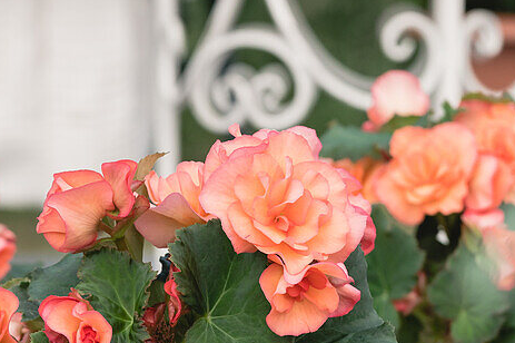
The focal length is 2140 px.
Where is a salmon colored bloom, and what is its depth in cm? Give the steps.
Location: (286, 202)
Edges: (206, 169), (364, 232)
Size in the image = sqrt((364 - 206)^2 + (232 - 169)^2) = 170 px
Physical size ≈ 8.4 cm
Distance = focal length * physical size / size in the image = 2140 * 8.4 / 170 = 105.7 cm
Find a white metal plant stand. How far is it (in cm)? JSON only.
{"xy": [306, 54], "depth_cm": 198.1}
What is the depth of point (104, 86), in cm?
237.8
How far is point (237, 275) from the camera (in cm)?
107.3
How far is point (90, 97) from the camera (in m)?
2.38
